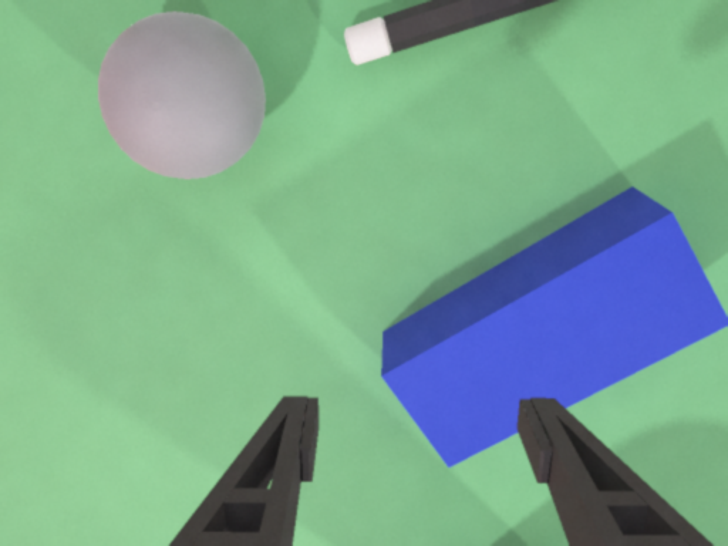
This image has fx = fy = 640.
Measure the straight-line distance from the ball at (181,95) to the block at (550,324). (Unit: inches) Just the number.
4.5

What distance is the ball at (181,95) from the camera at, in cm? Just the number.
15.2

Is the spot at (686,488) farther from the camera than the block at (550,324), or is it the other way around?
spot at (686,488)

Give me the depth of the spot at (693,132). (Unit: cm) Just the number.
19.0

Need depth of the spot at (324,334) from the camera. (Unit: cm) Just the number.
21.9

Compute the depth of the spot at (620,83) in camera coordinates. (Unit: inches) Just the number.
7.3

